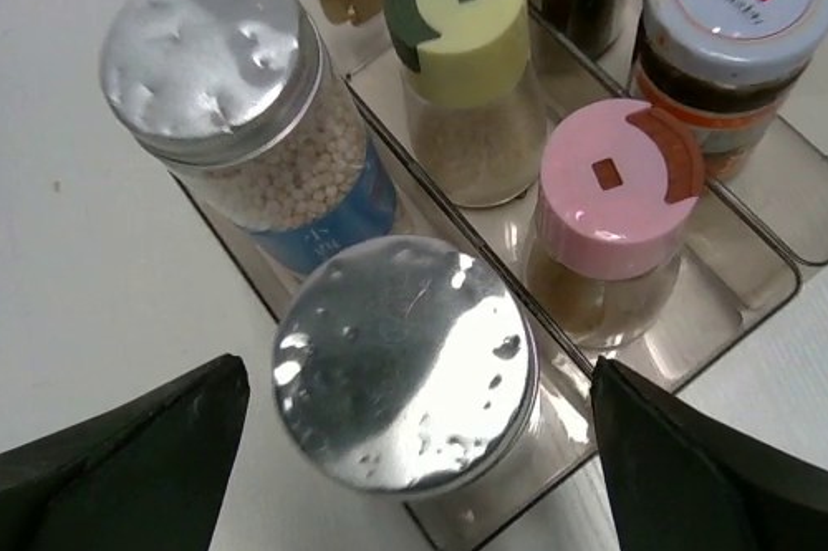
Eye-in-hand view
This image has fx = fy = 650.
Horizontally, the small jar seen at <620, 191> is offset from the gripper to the right.
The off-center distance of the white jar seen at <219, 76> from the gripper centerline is 5 cm left.
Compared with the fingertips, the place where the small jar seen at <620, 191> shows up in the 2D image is higher.
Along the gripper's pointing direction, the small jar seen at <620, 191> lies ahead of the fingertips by 6 cm.
